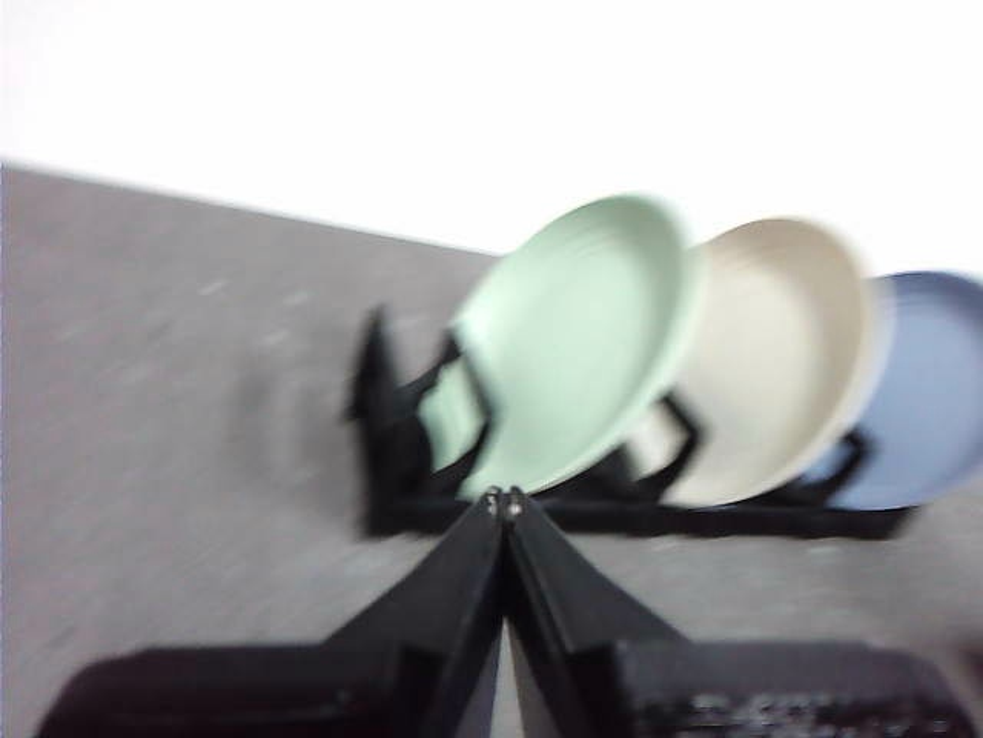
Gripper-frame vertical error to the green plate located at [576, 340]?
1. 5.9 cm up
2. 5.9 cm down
2

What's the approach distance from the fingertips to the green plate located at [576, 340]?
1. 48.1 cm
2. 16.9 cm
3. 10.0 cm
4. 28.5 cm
4

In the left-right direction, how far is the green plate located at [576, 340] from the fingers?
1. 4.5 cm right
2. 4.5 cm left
1

